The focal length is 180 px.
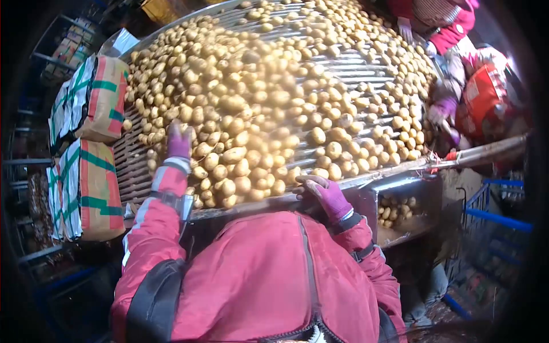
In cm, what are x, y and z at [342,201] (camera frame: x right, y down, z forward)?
(16.1, 6.2, 36.5)

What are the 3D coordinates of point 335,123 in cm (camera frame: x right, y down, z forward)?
(21.7, -16.7, 53.8)

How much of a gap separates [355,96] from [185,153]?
0.594 meters

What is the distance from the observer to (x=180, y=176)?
0.404 metres

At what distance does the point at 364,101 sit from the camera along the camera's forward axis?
536mm

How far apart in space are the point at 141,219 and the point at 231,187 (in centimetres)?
27.4

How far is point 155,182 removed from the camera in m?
0.363

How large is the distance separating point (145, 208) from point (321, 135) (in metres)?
0.540

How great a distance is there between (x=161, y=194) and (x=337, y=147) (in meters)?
0.524

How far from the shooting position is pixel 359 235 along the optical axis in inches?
13.09

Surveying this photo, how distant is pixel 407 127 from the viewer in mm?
524

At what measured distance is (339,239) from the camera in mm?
336

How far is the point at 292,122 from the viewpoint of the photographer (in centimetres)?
55.6

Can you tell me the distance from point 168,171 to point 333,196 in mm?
390

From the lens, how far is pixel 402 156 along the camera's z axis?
51.8 centimetres

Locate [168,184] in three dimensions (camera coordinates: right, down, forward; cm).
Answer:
(-24.3, 2.5, 37.0)

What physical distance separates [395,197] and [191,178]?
889mm

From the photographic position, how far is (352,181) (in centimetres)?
52.8
